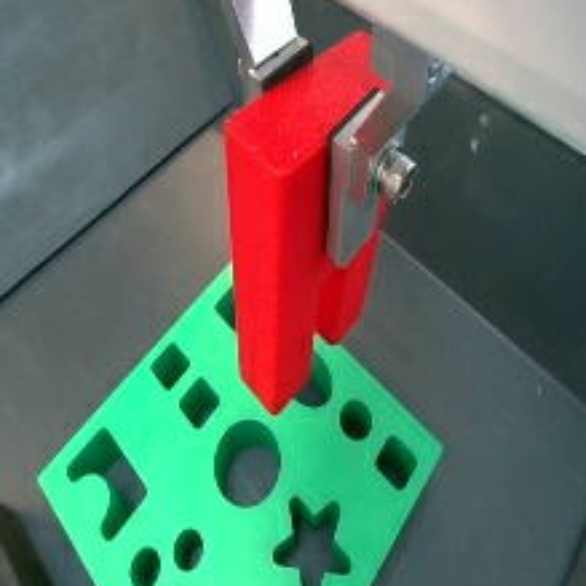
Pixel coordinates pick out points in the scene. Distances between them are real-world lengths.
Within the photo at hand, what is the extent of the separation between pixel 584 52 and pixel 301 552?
33.5 centimetres

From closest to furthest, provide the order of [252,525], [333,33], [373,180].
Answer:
[373,180], [252,525], [333,33]

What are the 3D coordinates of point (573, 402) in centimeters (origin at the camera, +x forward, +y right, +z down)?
(39.3, 26.7, 7.8)

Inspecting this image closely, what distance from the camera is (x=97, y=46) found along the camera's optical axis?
47.7cm

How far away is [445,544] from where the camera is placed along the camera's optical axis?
344 millimetres

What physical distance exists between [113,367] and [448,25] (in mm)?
414

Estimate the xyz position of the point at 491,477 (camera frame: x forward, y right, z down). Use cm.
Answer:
(36.6, 17.5, 12.2)

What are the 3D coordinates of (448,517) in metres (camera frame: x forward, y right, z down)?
(0.352, 0.132, 0.143)

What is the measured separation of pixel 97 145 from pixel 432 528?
1.535 ft

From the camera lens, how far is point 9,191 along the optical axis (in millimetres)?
439

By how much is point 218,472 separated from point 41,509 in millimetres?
162

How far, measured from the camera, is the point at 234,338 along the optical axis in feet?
1.22

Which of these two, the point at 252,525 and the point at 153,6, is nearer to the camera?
the point at 252,525

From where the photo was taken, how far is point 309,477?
321mm

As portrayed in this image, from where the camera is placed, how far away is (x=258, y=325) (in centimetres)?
15.0

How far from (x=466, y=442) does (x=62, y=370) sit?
395 mm

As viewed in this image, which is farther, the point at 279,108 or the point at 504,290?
the point at 504,290

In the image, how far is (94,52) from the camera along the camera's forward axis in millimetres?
475

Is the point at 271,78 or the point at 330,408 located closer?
the point at 271,78

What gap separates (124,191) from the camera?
515 mm

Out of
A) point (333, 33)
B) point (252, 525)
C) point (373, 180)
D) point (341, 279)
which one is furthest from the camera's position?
point (333, 33)

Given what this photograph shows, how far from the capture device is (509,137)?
12.39 inches

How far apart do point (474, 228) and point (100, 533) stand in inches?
14.43
